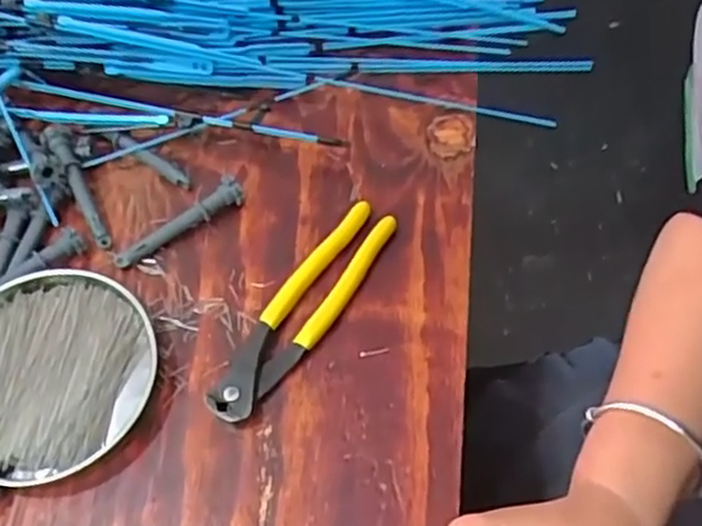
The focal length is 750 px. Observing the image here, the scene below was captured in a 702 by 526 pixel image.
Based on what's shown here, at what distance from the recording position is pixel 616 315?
49.61 inches

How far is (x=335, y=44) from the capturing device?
1.868 ft

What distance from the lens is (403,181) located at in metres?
0.520

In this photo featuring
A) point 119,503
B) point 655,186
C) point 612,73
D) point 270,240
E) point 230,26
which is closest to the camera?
point 119,503

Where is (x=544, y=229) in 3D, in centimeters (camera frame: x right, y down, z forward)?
(35.7, -6.2, 141.0)

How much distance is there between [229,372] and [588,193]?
1116 millimetres

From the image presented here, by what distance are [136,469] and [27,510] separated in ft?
0.215

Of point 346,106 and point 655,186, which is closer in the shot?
point 346,106

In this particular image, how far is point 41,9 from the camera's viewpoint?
518mm

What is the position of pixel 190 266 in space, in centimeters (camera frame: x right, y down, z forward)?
(-10.5, 0.2, 49.0)

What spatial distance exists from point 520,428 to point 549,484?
0.146 feet

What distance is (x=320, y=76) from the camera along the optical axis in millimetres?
542

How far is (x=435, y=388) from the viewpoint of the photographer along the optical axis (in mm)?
439

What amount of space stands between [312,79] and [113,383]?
255mm

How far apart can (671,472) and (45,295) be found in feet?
1.207

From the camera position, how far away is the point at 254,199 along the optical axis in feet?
1.701

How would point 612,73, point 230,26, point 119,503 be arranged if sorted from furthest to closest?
point 612,73, point 230,26, point 119,503

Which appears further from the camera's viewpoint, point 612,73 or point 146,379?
point 612,73

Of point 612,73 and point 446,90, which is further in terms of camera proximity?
point 612,73

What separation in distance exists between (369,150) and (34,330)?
0.832 feet

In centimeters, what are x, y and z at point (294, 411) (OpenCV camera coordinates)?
(-3.3, 8.7, 43.9)

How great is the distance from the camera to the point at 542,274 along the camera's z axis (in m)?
1.317

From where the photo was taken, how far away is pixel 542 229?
4.627 ft
